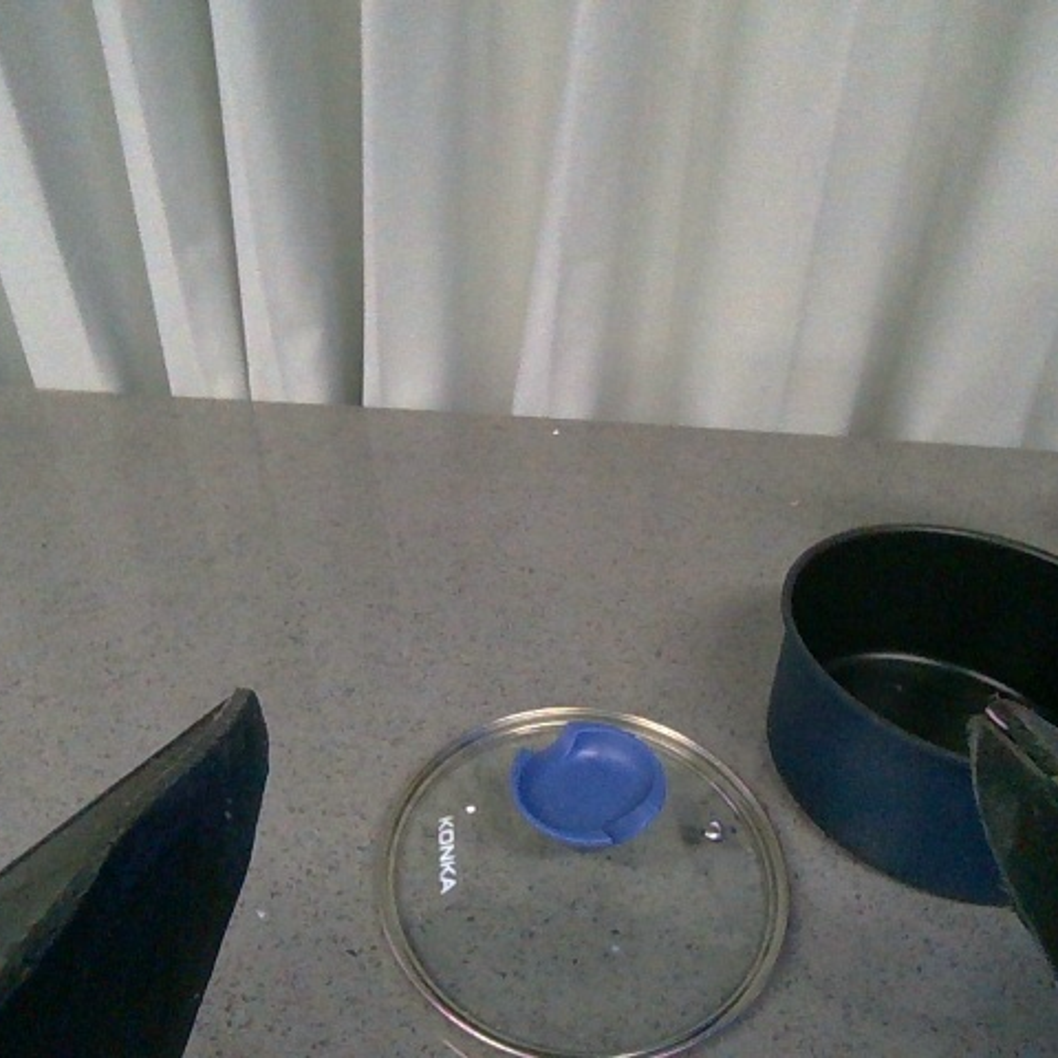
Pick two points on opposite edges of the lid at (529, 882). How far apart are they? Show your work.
True span ≈ 16.2 cm
Edges: (382, 882), (785, 882)
Apparent span = 785 - 382 = 403 px
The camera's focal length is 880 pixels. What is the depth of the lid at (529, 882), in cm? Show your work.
Depth = focal length × true span / apparent span = 880 × 16.2 / 403 = 35.4 cm
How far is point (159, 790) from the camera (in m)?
0.080
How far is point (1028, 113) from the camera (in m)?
0.579
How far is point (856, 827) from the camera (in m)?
0.359
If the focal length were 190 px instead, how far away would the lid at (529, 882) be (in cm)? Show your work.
Depth = focal length × true span / apparent span = 190 × 16.2 / 403 = 7.6 cm
